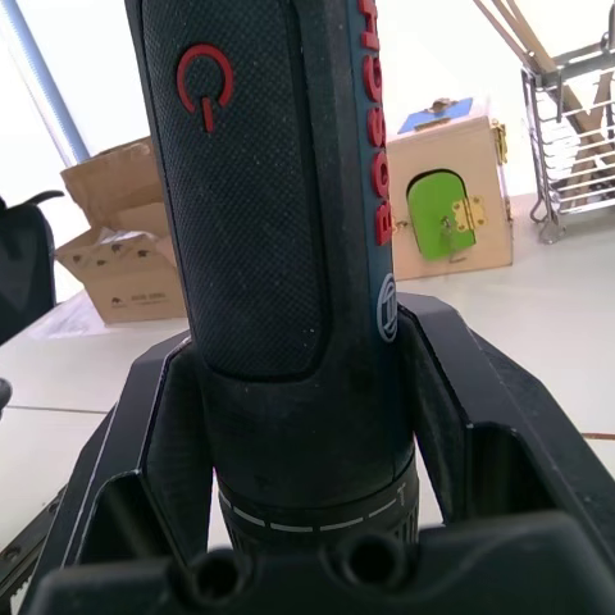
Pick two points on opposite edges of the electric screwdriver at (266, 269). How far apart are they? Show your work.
Real size ~ 3.2 cm
Edge pixels: (180, 279), (391, 256)
Apparent size = sqrt((391 - 180)**2 + (279 - 256)**2) = 212 px
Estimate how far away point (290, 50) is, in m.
0.06
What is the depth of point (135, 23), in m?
0.07
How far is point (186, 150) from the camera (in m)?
0.07
